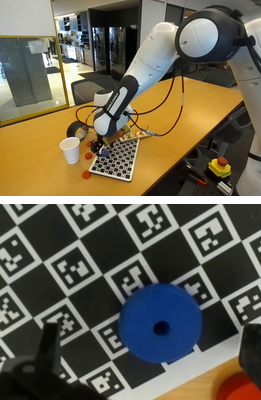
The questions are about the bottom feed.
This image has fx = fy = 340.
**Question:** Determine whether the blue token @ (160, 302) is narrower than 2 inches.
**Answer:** Yes.

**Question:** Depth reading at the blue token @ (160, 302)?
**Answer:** 6.0 inches.

